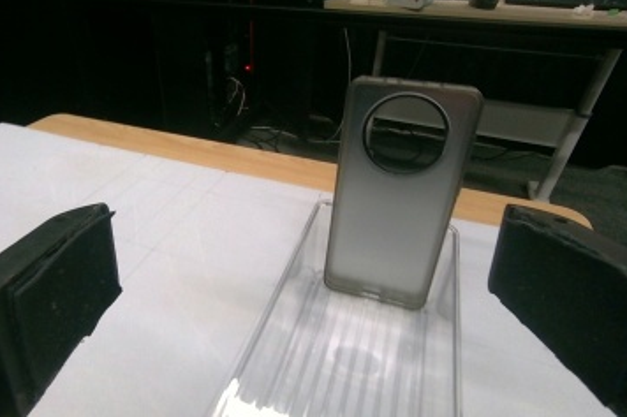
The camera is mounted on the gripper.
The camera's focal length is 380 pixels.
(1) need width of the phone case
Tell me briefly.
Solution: Looks like 7.9 centimeters.
